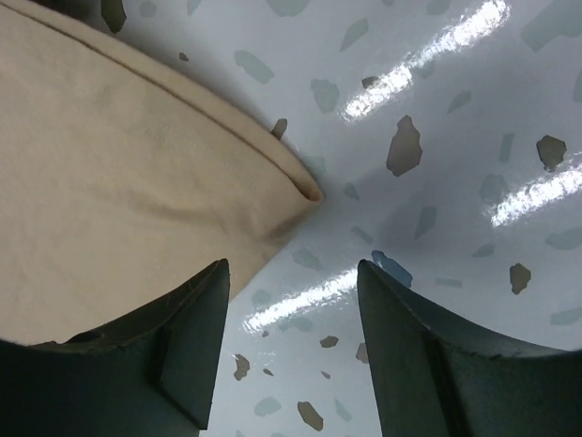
- Need to know how much deeper the surface at 93,231 is than the surface at 312,87.
- 71 millimeters
- Need to know how much deeper the surface at 437,114 is than the surface at 377,342.
- 20 millimeters
- Need to know how much deeper the surface at 332,46 is than the surface at 436,317.
- 53 millimeters
- For the log: distance between the surface at 377,342 and the surface at 436,317?
- 32 millimeters
- In this picture, how far from the camera is the surface at 513,115?
- 126 millimeters
